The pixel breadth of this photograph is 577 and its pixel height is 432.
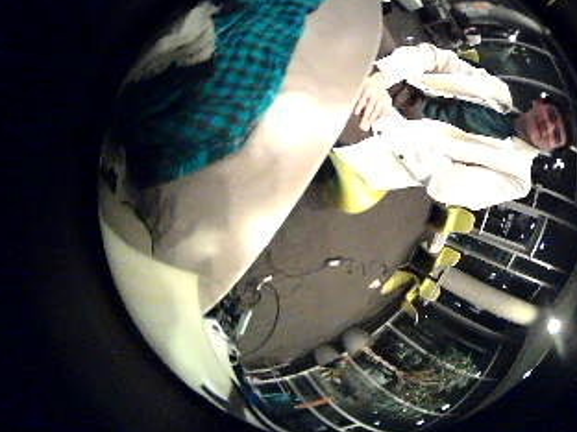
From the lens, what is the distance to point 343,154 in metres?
0.344

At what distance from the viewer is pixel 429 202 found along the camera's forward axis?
144.2cm

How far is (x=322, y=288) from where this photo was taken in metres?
1.347

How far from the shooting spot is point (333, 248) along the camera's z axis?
1.171 meters

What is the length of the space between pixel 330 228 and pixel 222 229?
1.036m

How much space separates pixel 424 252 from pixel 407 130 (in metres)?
2.895

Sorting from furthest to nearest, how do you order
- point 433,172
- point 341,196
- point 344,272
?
point 344,272 > point 341,196 > point 433,172

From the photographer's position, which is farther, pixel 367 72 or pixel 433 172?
pixel 433 172

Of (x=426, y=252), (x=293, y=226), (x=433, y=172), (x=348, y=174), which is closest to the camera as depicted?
(x=433, y=172)

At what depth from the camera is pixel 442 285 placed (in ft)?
5.396

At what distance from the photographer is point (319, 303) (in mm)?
1438

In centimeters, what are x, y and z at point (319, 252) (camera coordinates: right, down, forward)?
(23.5, 30.1, 114.2)

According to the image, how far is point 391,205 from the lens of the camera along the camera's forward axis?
1188 mm

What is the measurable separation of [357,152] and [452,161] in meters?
0.286

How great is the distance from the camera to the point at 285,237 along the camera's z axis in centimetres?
101.4

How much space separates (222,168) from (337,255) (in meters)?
1.281

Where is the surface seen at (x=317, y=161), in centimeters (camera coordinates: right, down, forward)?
(2.2, -4.5, 10.9)

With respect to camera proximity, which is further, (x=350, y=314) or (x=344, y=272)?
(x=350, y=314)

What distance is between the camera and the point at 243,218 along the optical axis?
0.114 m

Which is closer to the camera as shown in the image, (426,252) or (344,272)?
(344,272)

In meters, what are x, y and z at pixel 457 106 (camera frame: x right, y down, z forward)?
(0.476, -0.332, 0.108)

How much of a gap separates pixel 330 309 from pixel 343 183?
1.684 metres

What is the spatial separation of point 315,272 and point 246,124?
1.290 m
